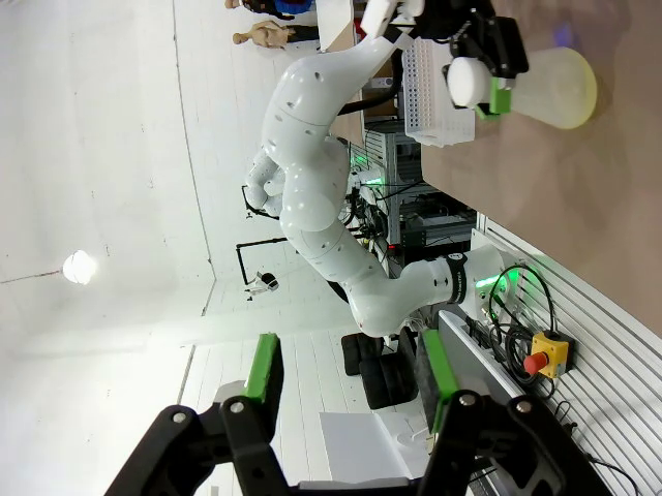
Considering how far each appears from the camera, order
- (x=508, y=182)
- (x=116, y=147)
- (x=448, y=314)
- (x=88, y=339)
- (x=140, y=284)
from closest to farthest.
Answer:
(x=508, y=182) < (x=448, y=314) < (x=88, y=339) < (x=116, y=147) < (x=140, y=284)

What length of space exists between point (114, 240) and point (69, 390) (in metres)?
1.91

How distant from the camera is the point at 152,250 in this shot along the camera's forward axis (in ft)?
13.17

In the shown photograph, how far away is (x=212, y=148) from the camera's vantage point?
148.30 inches

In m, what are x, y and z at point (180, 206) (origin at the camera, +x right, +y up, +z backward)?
(-1.697, 0.517, -3.915)

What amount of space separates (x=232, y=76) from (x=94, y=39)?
1694mm

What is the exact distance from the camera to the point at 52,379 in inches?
103.70

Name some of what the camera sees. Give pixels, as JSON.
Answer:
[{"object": "flask", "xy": [565, 88]}]

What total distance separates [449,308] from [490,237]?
359 millimetres

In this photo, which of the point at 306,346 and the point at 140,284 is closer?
the point at 306,346

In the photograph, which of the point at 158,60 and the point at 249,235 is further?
the point at 249,235

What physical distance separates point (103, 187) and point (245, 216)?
1.71 meters

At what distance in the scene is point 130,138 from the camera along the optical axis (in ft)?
11.55

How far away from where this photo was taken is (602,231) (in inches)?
15.24

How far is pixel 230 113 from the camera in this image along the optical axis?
12.018 feet

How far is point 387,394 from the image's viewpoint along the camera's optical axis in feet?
8.47

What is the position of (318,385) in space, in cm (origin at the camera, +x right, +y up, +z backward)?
(-12.0, -105.9, -284.6)

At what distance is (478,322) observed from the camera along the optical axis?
99.2 cm
